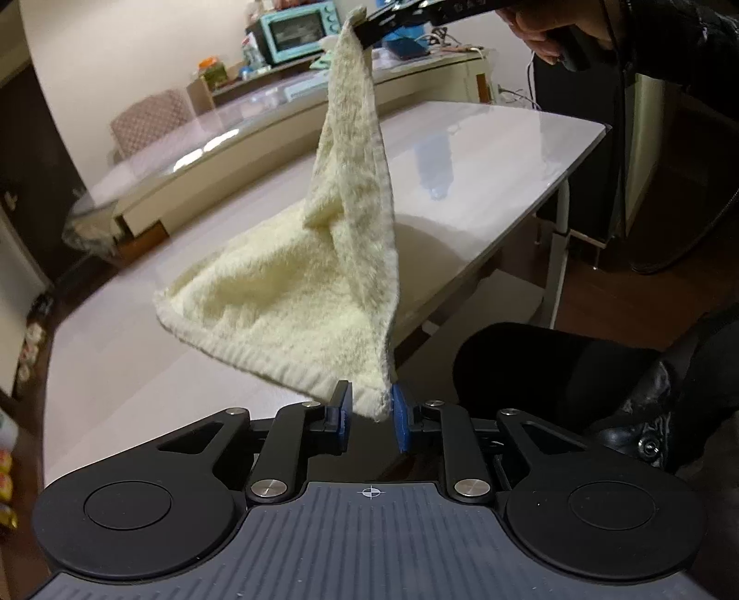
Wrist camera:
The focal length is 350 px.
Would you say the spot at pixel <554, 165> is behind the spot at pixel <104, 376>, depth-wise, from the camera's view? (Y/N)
Y
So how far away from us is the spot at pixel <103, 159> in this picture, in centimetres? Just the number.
126.1
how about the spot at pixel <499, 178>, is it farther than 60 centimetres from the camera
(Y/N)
N
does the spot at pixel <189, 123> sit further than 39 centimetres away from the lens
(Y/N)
Y
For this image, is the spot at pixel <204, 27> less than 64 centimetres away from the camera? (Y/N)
N
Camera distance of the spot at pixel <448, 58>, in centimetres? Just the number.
62.1
